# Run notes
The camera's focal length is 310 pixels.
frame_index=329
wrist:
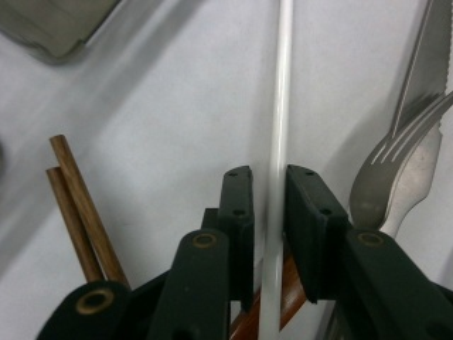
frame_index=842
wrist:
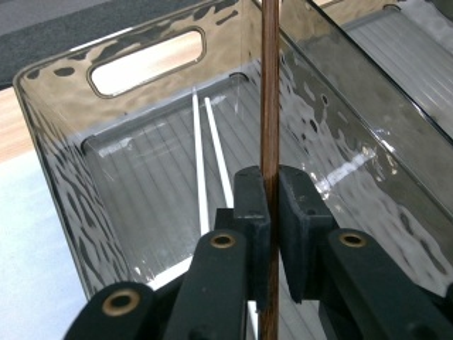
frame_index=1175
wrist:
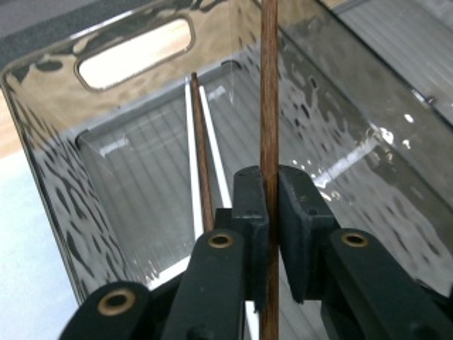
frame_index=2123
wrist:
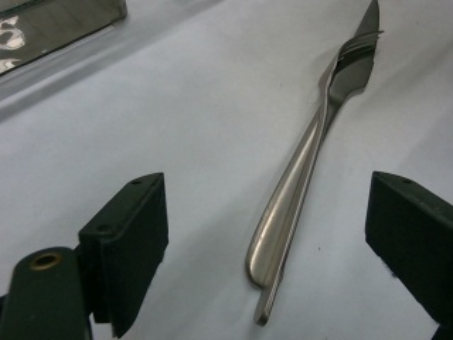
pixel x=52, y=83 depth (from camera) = 6.7 inches.
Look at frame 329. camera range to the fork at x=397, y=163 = 4.1 inches.
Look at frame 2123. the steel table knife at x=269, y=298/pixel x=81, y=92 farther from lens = Pixel x=81, y=92.
